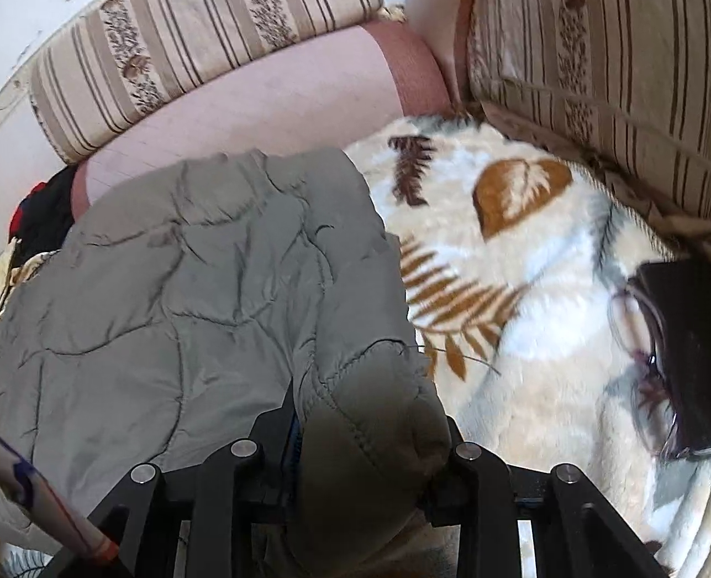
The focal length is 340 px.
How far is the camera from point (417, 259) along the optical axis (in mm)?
280

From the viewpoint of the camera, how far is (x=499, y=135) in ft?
1.334

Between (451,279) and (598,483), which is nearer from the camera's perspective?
(598,483)

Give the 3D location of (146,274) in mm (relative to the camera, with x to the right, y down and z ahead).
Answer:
(-131, -10, 183)

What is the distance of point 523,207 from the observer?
29.1cm

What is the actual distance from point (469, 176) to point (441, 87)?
0.995 feet

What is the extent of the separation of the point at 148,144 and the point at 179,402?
56.8 cm

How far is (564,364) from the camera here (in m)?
0.173

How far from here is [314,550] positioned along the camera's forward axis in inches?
3.15

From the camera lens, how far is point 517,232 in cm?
27.0

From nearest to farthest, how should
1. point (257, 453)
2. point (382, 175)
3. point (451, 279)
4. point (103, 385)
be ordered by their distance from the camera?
point (257, 453), point (103, 385), point (451, 279), point (382, 175)

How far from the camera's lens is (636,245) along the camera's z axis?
216 millimetres

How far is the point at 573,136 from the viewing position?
1.099 feet

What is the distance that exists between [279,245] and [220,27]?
0.568 meters

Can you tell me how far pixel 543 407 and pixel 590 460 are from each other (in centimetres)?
4.2

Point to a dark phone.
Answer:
(701, 352)

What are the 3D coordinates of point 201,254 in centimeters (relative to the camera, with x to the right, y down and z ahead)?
(-9.4, -2.2, 19.3)

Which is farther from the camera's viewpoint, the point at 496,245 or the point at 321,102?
the point at 321,102
